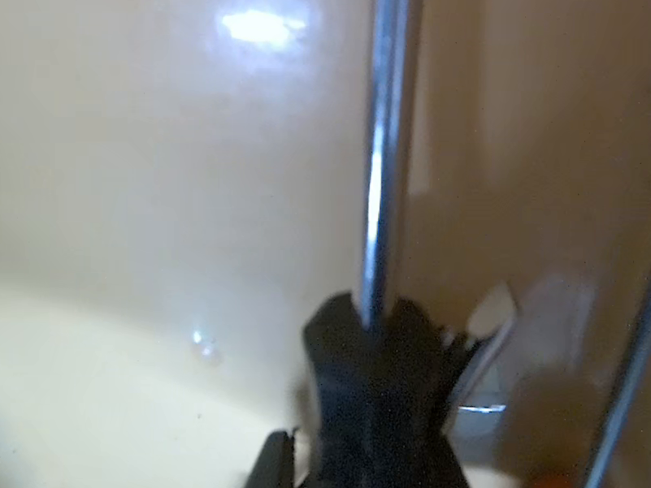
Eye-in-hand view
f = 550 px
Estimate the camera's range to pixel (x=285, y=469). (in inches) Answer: 3.2 inches.
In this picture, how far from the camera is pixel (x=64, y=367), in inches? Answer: 5.1 inches.
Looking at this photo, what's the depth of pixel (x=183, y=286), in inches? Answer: 4.1 inches.
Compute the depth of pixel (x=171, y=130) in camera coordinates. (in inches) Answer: 3.3 inches.
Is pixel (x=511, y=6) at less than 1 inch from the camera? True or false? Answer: False.
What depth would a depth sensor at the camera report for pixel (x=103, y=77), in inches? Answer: 3.1 inches.
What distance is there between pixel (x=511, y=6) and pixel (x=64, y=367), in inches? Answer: 4.7 inches.
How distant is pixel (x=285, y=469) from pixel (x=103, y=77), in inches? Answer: 2.3 inches.
